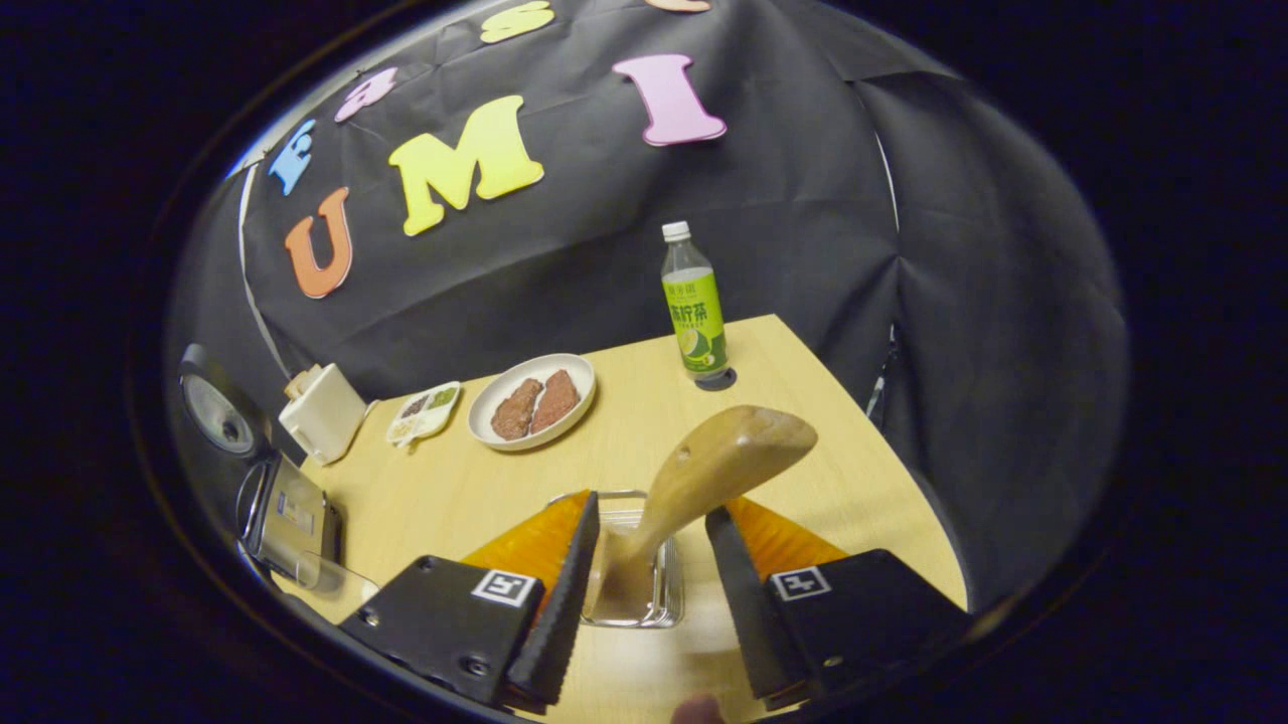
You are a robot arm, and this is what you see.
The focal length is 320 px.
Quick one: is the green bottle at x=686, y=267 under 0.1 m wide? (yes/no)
yes

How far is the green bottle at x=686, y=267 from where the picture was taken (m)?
Its depth is about 0.325 m.

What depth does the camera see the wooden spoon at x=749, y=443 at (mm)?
78 mm from the camera.

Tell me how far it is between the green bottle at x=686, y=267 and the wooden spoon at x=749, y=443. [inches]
Just about 11.3 in.

